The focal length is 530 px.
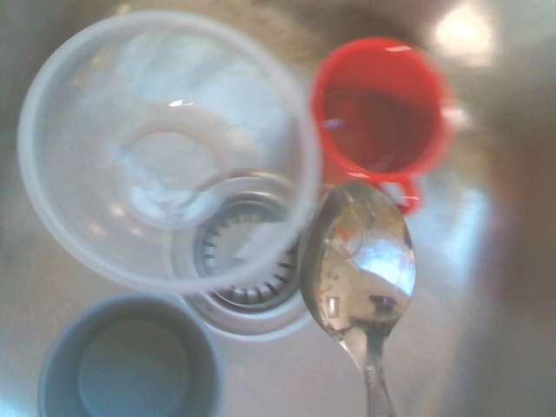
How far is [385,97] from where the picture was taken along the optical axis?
380mm

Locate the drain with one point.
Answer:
(243, 278)

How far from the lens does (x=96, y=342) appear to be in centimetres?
32.9

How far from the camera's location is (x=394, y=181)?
1.067 ft

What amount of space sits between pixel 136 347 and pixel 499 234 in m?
0.28

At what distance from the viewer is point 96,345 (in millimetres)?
329

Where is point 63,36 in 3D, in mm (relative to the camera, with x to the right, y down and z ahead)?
(-148, -115, 367)

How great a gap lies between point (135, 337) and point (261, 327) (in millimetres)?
81

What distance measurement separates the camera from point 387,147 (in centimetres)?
39.2

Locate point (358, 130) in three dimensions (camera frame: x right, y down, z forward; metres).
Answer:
(0.059, -0.054, 0.394)

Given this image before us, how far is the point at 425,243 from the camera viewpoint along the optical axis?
39.6 cm

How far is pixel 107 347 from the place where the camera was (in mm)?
330

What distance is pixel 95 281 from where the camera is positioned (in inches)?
13.31

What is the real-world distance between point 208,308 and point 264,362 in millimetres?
52
